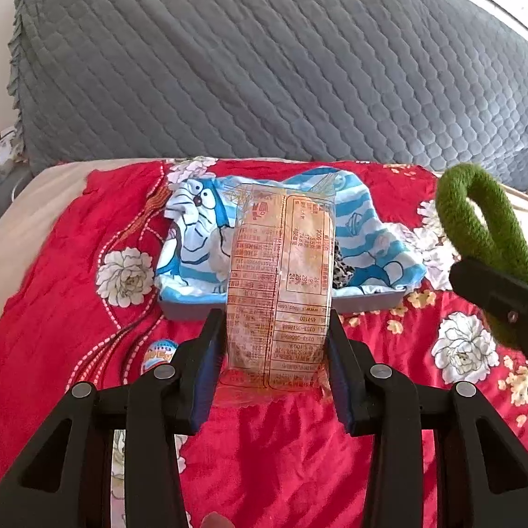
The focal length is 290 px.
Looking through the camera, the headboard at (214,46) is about 51.1 cm away.
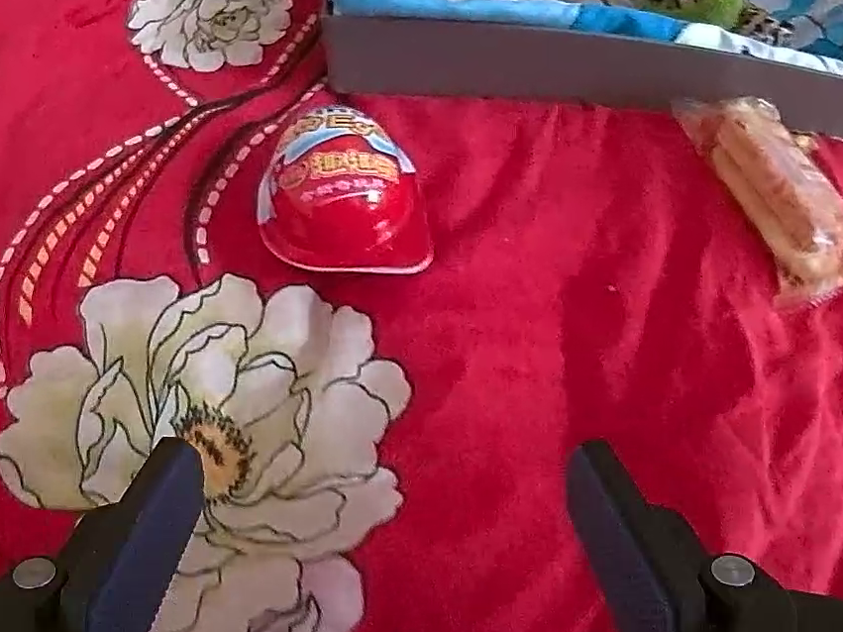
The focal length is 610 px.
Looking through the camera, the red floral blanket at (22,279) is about 17.3 cm away.
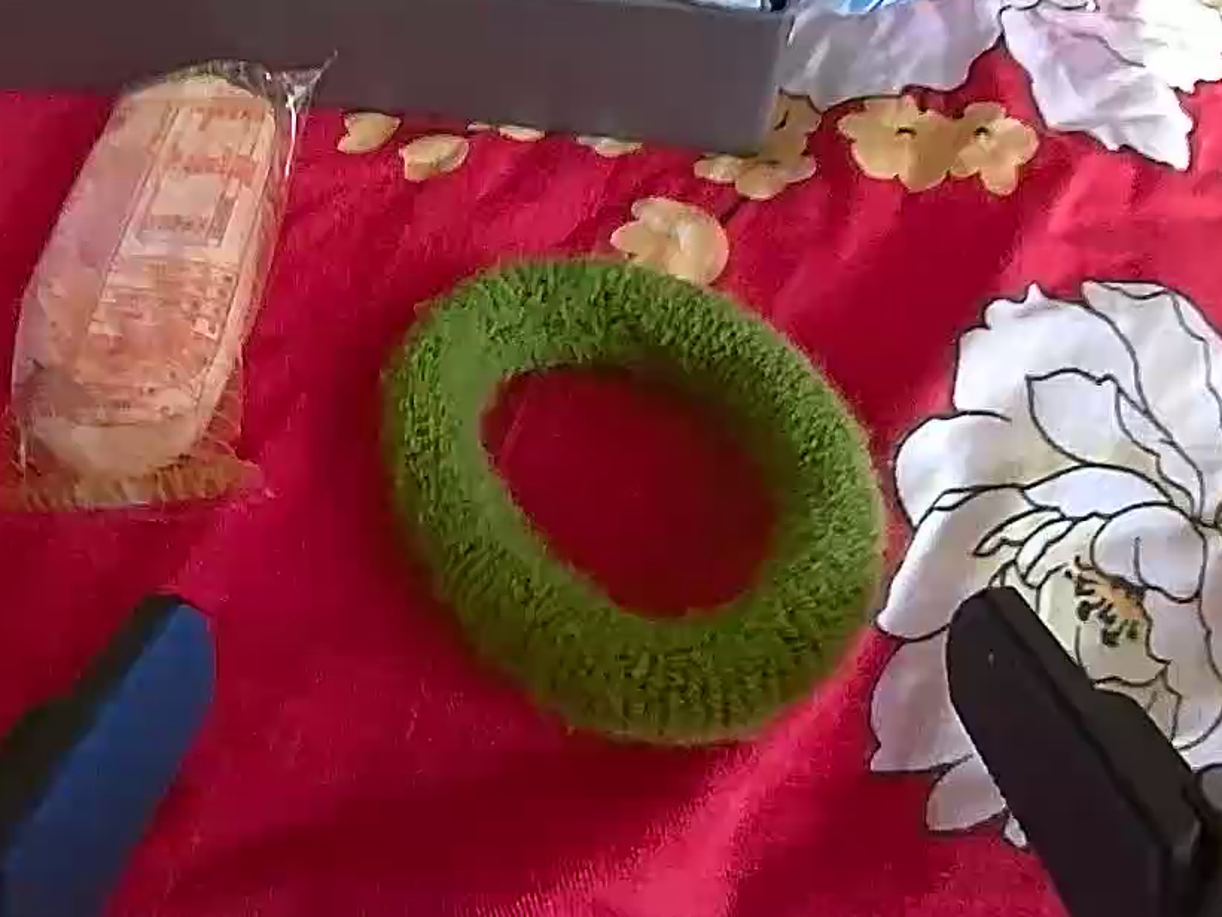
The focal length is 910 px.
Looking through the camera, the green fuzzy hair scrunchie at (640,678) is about 10.8 cm away.
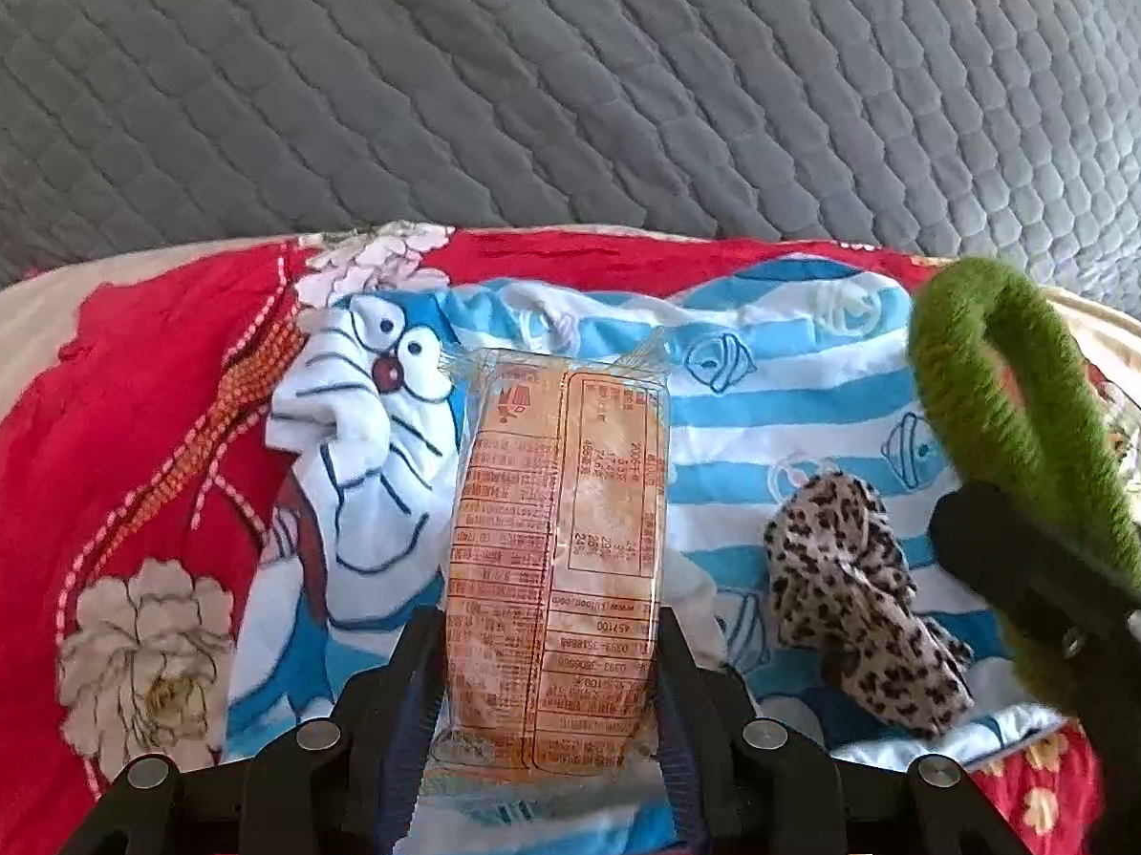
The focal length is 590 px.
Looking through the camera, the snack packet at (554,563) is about 10.0 cm away.
